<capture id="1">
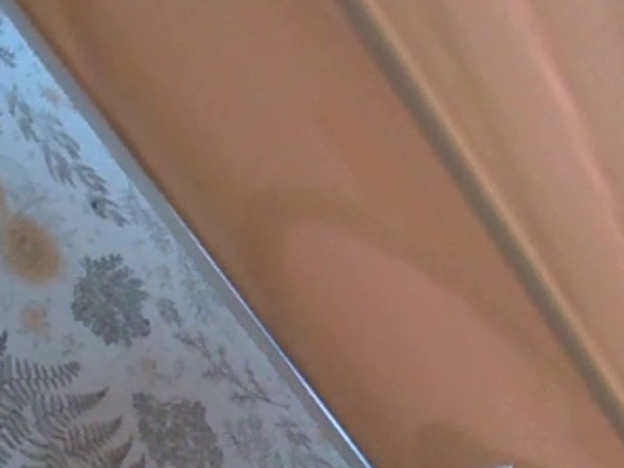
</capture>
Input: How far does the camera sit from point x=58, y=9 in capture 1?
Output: 56.8 centimeters
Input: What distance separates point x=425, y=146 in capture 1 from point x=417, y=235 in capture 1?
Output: 6.5 centimeters
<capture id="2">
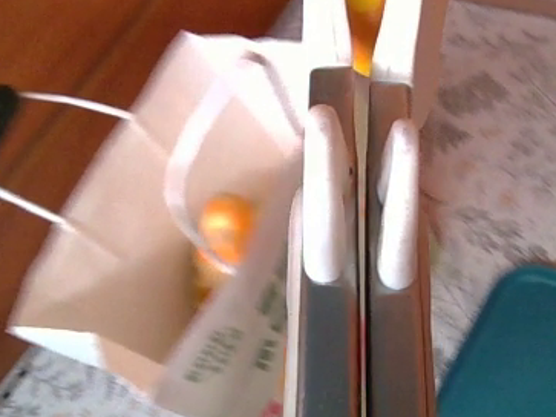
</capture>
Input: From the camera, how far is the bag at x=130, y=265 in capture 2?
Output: 39.6 centimeters
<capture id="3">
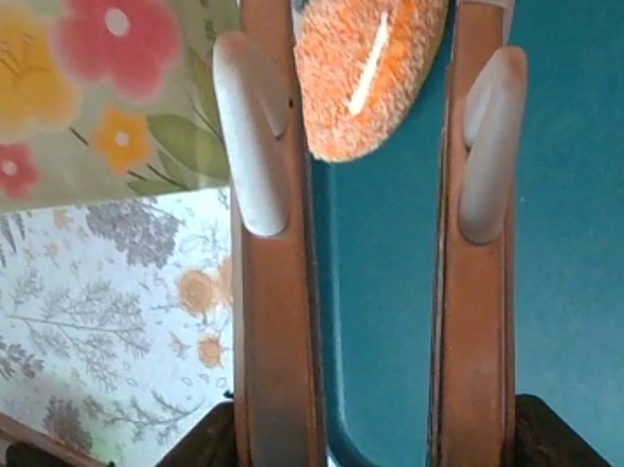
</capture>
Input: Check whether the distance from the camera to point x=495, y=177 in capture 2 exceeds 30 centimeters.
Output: yes
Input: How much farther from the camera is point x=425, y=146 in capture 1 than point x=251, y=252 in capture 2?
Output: 23.1 centimeters
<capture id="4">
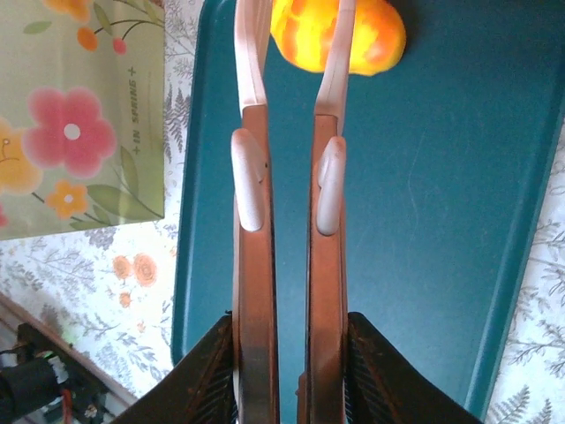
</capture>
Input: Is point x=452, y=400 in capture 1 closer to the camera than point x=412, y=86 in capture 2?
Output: no
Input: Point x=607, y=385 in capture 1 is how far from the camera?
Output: 56.7 centimeters
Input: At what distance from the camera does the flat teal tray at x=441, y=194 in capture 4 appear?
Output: 22.4 centimeters
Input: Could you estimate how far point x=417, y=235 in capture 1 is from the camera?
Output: 56.1 centimeters
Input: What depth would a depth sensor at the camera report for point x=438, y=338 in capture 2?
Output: 48.7 centimeters
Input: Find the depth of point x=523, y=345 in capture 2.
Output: 44.4 centimeters
